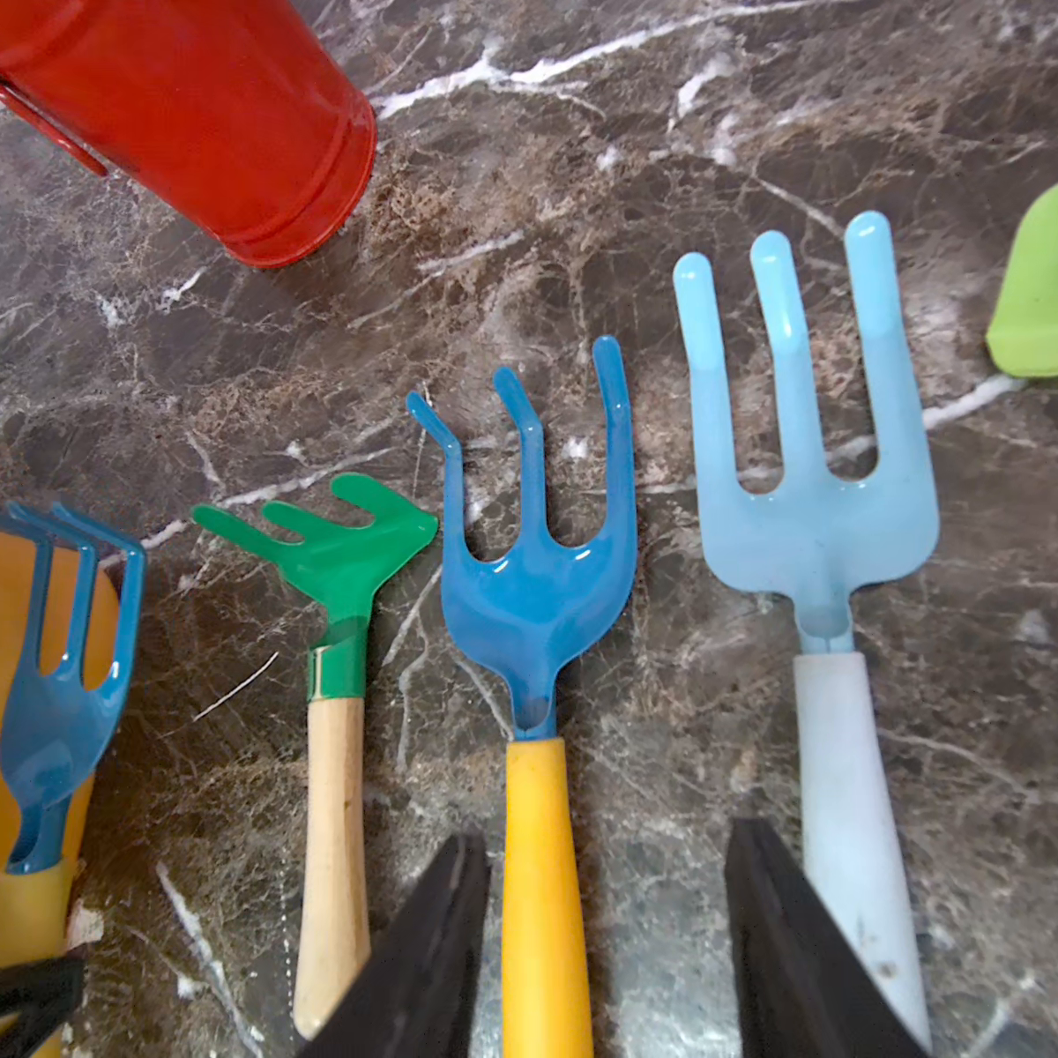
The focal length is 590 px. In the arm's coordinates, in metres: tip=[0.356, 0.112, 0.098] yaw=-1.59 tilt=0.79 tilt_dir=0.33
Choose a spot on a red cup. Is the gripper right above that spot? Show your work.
Red cup: pixel (204, 93)
Where the gripper would land: (703, 799)
Error right in the image ≈ -0.151 m
Error up in the image ≈ 0.215 m
Image right, in the arm's axes = (cos(yaw), sin(yaw)) = (cos(-1.59), sin(-1.59)) = (-0.019, -1.000)
Image up, in the arm's axes = (-sin(yaw), cos(yaw)) = (1.000, -0.019)
Move = error right · image right + error up · image up = -0.151 · (-0.019, -1.000) + 0.215 · (1.000, -0.019) = (0.218, 0.147) m
New position = tip + move = (0.356, 0.112) + (0.218, 0.147) = (0.574, 0.259) m
Distance to move = √(0.218² + 0.147²) = 0.263 m
Lined up (within 0.02 m)? 0.263 ≥ 0.02, so no
